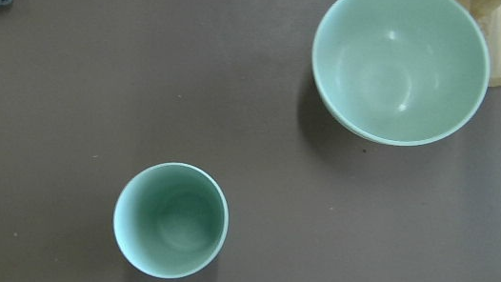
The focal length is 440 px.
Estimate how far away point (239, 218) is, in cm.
37.7
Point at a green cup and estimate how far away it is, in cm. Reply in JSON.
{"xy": [171, 210], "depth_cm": 37.5}
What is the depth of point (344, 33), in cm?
37.6
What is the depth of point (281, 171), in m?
0.382
